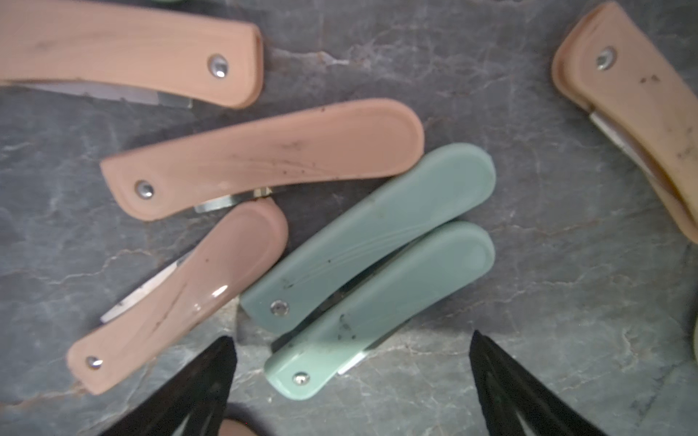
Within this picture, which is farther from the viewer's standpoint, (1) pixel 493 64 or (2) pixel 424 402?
(2) pixel 424 402

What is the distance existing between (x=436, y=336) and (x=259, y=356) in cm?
7.5

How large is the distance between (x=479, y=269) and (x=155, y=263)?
0.389ft

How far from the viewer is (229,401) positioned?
10.7 cm

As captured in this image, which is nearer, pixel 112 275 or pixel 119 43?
pixel 119 43

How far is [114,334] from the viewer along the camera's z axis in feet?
0.291

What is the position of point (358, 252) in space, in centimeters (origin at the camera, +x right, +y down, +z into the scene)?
(0.3, 1.3, 8.6)

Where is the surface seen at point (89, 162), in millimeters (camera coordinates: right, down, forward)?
(-87, -16, 82)

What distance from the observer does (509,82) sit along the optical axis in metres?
0.082

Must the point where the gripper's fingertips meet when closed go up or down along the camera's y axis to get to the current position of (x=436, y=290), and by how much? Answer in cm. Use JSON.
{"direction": "up", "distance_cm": 2.5}

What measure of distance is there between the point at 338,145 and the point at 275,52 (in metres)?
0.034

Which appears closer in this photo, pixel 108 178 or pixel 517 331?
pixel 108 178

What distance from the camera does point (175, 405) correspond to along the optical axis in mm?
68

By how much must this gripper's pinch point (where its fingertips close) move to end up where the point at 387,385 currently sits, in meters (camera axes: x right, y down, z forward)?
(0.016, 0.020, 0.013)

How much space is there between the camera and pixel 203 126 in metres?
0.081

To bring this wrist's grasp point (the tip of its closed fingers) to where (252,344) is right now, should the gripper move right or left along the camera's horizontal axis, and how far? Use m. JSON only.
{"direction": "left", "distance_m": 0.041}

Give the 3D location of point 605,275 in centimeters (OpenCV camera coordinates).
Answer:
(10.6, 2.4, 10.0)

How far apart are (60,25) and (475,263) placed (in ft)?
0.462

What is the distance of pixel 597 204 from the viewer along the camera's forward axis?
93 millimetres

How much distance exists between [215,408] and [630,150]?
0.550ft

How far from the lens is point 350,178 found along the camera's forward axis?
79 mm

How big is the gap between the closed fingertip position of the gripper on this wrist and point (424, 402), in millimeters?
48

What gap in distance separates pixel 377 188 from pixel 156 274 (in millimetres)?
88

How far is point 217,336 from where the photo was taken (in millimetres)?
100

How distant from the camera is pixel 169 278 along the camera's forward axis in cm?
8.4
